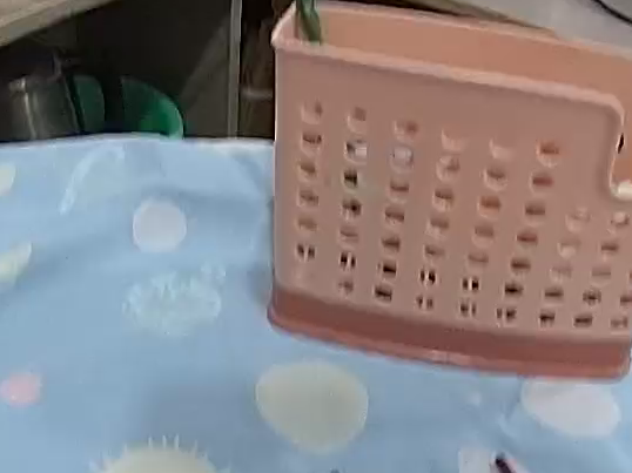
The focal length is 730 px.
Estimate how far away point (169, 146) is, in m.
0.424
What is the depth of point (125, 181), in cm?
40.4
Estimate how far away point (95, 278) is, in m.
0.360
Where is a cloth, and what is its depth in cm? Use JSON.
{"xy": [29, 310], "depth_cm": 33.7}
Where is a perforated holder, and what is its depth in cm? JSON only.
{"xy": [476, 216], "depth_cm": 29.2}
